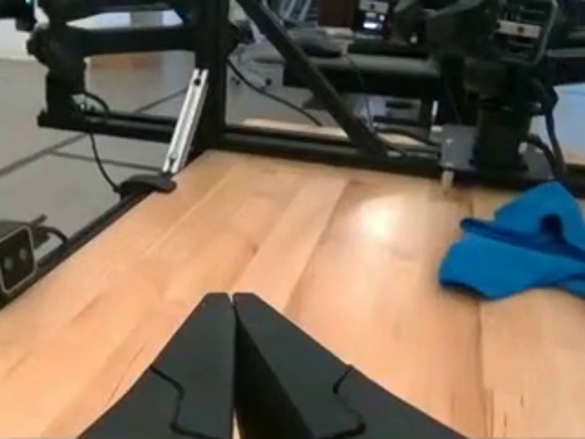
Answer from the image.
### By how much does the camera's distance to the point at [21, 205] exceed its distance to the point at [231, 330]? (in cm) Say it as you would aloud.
two hundred fifty-two centimetres

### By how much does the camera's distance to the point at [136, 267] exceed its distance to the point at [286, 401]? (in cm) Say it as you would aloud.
forty-two centimetres

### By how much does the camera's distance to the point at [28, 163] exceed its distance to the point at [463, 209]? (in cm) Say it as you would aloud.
two hundred forty-five centimetres

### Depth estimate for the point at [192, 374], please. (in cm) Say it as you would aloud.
seven centimetres

